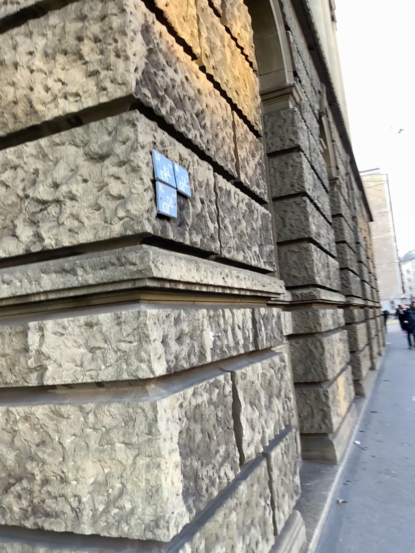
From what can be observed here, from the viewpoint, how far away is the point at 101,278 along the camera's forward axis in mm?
1628

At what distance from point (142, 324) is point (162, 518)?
0.64 meters

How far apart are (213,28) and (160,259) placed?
66.1 inches

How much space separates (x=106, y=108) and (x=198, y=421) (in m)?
1.27

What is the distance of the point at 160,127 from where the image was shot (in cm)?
186

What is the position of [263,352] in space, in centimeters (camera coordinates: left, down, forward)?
(-35, 50, 283)

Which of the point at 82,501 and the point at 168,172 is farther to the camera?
the point at 168,172

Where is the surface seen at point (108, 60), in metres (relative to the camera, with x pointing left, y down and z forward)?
(0.37, -0.78, 1.71)

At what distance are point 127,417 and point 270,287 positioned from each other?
5.45 ft

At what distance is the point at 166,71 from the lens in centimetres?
199

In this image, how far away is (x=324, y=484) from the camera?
398 centimetres

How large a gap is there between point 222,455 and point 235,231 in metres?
1.17

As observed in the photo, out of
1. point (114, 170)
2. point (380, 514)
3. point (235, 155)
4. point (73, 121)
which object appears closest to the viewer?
point (114, 170)

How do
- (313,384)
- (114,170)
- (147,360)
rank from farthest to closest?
1. (313,384)
2. (114,170)
3. (147,360)

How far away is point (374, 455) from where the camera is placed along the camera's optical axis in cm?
480

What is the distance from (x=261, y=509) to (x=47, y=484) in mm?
1195

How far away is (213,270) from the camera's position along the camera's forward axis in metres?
2.13

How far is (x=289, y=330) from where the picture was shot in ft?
15.4

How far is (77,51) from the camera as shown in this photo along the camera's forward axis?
177 cm

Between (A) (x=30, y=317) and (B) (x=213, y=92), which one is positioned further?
(B) (x=213, y=92)

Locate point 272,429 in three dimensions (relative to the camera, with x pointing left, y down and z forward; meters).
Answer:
(-0.39, 0.94, 2.69)

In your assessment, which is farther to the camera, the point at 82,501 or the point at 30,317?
the point at 30,317

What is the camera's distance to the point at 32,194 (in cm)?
183
